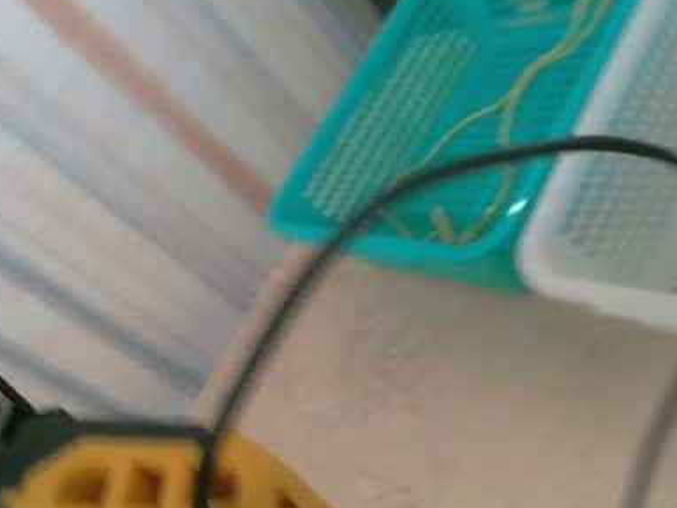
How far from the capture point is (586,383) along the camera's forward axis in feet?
1.518

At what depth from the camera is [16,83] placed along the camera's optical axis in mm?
643

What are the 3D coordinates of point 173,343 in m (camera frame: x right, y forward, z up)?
(-0.186, 0.769, -0.100)

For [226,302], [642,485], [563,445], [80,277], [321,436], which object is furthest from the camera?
[226,302]

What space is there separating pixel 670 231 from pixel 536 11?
0.314m

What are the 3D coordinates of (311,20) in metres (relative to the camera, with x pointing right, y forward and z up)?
(-0.034, 0.854, 0.278)

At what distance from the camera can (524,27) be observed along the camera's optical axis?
0.713 m

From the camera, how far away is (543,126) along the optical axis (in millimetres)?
625

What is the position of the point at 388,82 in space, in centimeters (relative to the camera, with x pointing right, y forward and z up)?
(4.8, 69.2, 16.5)

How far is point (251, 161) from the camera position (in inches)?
32.27

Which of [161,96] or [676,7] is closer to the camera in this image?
[676,7]

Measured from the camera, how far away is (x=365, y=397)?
1.882 feet

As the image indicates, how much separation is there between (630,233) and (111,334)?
51.2 cm

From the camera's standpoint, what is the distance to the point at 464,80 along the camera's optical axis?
2.422 feet

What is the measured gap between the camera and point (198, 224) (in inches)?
30.70

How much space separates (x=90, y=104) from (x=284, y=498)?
645 millimetres

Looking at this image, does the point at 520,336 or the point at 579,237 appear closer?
the point at 579,237

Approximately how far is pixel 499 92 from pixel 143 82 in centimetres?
35.9

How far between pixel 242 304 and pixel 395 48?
33.7cm

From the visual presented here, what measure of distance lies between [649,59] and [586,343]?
192mm

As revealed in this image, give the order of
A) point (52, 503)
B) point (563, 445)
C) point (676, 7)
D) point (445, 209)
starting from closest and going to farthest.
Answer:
point (52, 503) → point (563, 445) → point (676, 7) → point (445, 209)

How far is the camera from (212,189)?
0.789 m

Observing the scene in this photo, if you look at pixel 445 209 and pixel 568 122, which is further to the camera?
pixel 445 209
